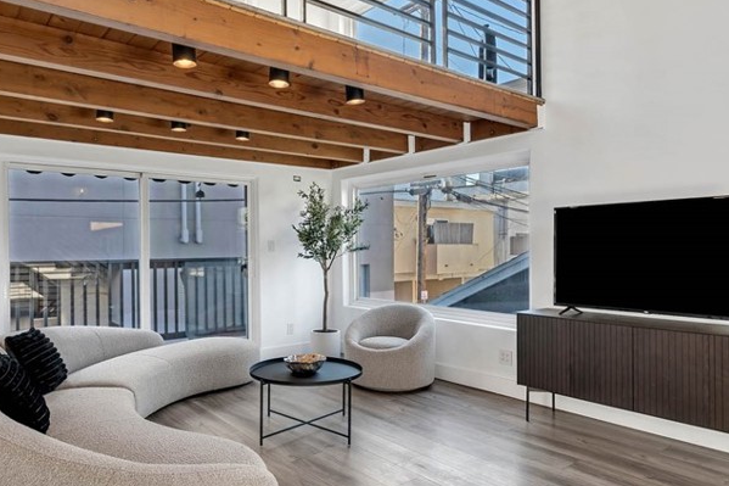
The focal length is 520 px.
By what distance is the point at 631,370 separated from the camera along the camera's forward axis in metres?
3.38

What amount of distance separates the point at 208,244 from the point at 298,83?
2819 millimetres

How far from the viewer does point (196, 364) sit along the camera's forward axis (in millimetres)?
4370

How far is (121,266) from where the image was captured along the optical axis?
513cm

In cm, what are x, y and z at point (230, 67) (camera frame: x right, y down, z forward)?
(-83, -108, 318)

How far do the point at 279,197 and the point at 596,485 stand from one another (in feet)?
14.5

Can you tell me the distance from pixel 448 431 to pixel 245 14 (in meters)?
2.92

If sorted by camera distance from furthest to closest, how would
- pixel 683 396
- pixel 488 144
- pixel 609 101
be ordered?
pixel 488 144, pixel 609 101, pixel 683 396

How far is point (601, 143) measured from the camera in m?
3.97

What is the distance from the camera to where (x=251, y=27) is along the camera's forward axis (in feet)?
8.32

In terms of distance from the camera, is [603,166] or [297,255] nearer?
[603,166]

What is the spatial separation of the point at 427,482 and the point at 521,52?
11.5ft

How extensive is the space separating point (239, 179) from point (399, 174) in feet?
5.96

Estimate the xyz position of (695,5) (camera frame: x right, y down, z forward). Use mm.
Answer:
(2117, -1529, 3525)

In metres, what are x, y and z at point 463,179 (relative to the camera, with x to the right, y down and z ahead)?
(0.96, -0.63, 5.29)

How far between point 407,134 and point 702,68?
220cm

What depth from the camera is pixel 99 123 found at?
398cm

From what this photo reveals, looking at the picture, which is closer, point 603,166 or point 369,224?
point 603,166

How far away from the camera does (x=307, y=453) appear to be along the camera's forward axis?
324cm

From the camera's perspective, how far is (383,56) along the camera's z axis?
313 cm

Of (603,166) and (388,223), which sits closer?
(603,166)

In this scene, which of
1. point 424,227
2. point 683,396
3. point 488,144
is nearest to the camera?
point 683,396

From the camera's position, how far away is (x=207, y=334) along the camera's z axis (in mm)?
5850
